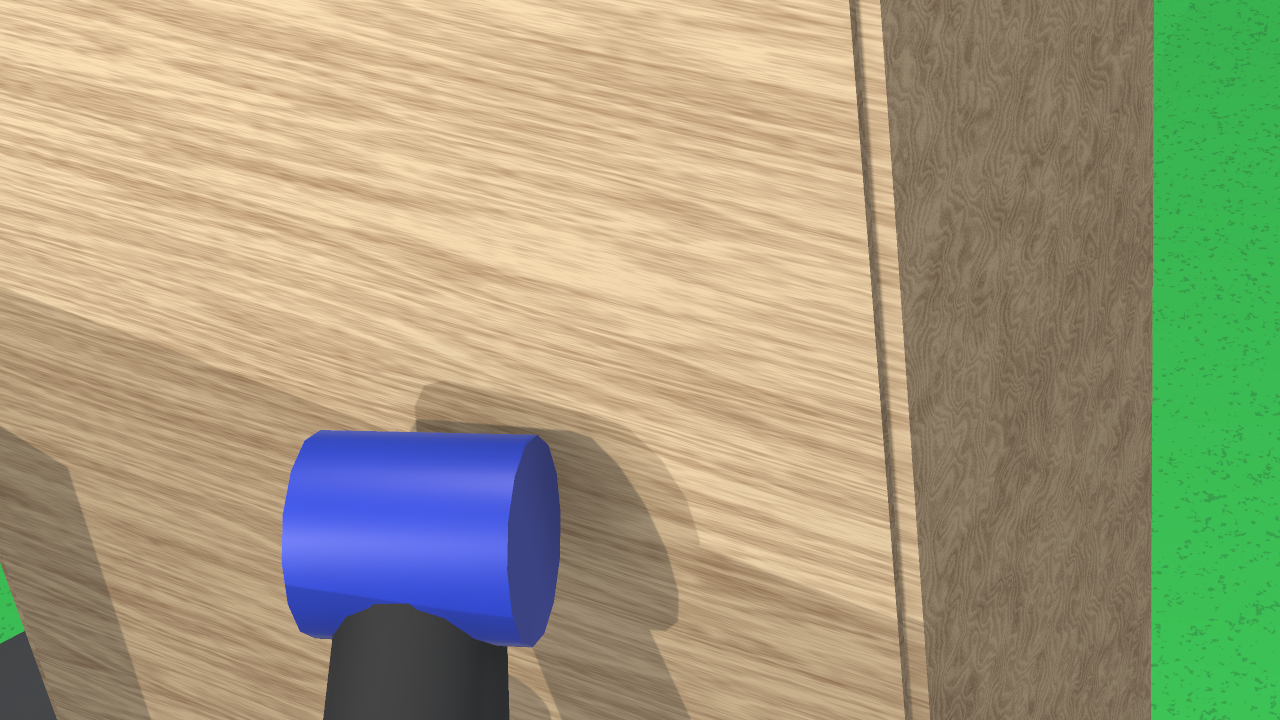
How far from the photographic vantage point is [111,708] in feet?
3.91

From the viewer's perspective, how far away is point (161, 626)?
1.12 meters

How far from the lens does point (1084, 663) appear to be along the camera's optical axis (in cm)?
101.9

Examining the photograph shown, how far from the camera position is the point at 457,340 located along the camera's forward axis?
89.3 centimetres

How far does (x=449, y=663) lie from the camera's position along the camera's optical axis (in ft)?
2.81

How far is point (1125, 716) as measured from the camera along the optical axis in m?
1.09

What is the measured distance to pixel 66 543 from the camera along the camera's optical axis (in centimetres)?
112.3

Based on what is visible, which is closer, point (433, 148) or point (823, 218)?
point (823, 218)

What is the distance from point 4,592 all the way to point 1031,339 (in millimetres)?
1814

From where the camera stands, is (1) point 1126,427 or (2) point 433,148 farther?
(1) point 1126,427

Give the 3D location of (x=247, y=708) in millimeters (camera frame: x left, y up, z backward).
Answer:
(175, -155, -1123)

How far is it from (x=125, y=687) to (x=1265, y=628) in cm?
135.1

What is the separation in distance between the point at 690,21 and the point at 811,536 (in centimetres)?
19.6

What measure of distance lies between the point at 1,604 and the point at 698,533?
174.4 centimetres

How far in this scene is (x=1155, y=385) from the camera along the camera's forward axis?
2.55 metres

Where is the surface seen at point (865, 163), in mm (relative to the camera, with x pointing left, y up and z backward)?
(-67, 58, -746)

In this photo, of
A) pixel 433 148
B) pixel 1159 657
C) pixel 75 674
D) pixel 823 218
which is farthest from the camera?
pixel 1159 657

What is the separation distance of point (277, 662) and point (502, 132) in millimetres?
355

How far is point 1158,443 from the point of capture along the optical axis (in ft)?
8.13

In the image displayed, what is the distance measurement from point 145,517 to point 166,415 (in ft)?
0.24

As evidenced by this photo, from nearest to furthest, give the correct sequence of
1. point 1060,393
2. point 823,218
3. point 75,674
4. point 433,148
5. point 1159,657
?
point 823,218, point 433,148, point 1060,393, point 75,674, point 1159,657

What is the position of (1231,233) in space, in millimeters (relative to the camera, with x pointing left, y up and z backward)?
(-643, 138, -2742)

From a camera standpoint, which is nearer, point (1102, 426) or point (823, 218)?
point (823, 218)
